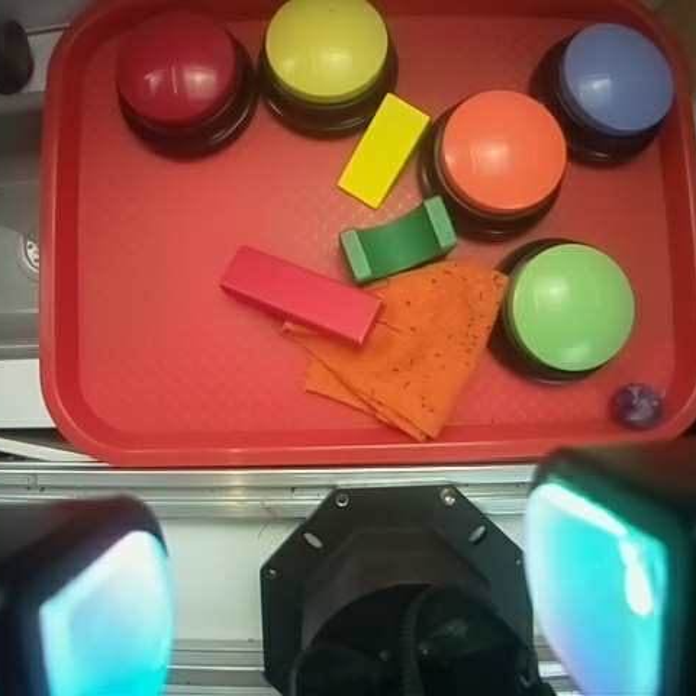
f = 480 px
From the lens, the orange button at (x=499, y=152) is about 10.1 inches away.
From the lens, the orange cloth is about 10.6 inches away.
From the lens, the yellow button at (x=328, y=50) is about 10.1 inches away.
